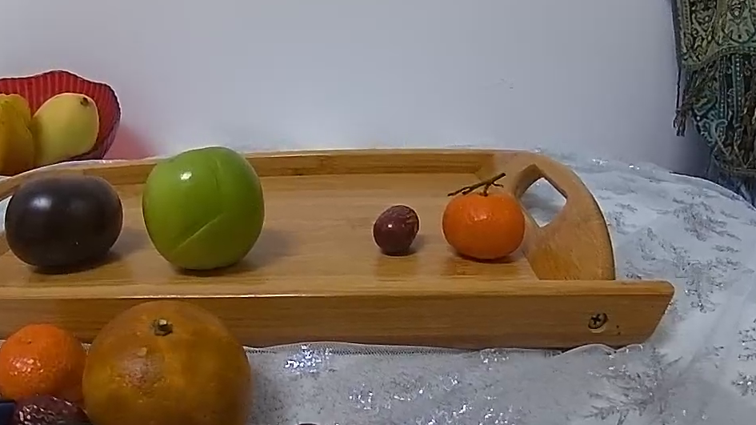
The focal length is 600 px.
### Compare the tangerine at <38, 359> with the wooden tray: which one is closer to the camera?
tangerine

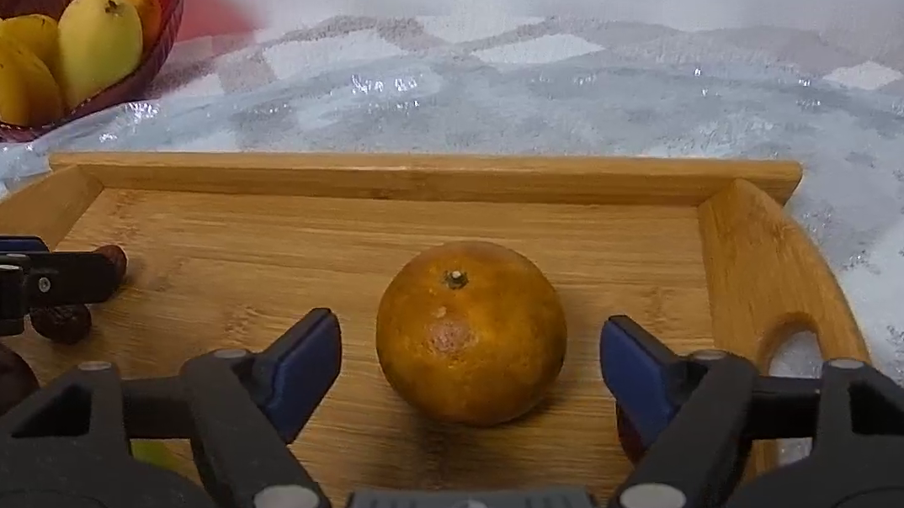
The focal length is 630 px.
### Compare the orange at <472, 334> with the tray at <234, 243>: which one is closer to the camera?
orange

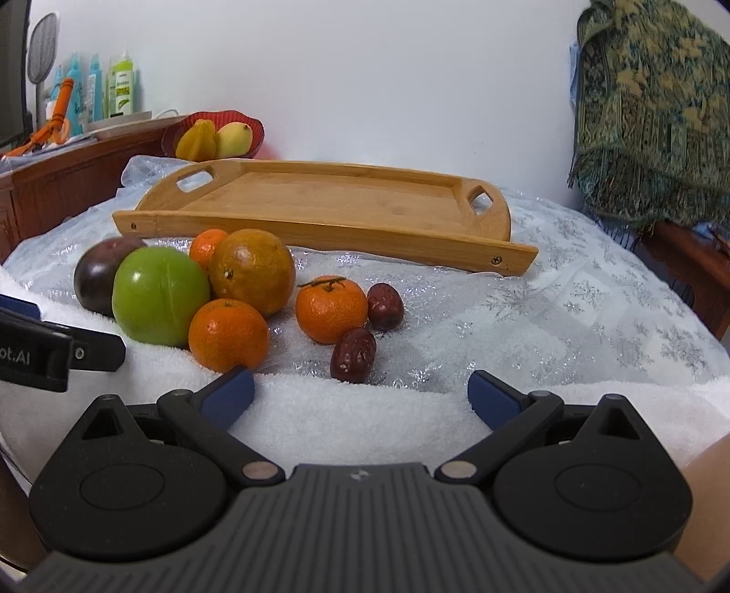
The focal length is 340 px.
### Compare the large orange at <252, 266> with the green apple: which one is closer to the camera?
green apple

